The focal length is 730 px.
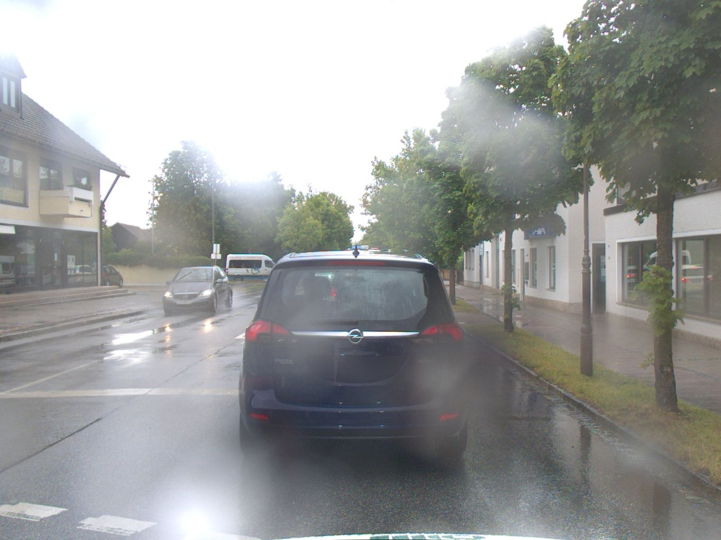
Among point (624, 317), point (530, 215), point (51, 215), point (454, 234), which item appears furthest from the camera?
point (51, 215)

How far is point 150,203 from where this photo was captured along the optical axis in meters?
56.9

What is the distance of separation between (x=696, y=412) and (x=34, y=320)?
62.6 ft

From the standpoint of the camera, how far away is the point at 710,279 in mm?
13937

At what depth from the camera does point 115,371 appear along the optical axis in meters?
11.1

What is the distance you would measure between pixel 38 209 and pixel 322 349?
30.0 meters

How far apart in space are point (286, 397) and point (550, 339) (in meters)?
11.7

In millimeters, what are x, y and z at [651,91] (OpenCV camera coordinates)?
(2554, -1492, 6278)

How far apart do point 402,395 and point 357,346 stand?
46 cm

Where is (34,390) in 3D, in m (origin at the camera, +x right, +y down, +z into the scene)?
(-4.12, 1.46, 9.40)

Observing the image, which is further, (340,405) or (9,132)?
(9,132)

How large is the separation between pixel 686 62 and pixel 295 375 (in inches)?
155

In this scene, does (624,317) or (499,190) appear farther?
(624,317)

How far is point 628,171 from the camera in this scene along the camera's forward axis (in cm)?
708

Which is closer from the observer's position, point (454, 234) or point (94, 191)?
point (454, 234)

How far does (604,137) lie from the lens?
7.10 meters

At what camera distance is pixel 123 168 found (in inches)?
1529

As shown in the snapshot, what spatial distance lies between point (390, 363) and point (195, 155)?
53.4 m

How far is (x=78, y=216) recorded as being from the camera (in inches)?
1285

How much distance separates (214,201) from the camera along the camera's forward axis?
181ft

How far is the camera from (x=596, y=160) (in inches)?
297

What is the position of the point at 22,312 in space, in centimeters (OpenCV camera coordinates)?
(-1130, 135, 2481)

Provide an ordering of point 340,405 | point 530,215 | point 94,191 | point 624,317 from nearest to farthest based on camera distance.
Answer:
point 340,405
point 530,215
point 624,317
point 94,191
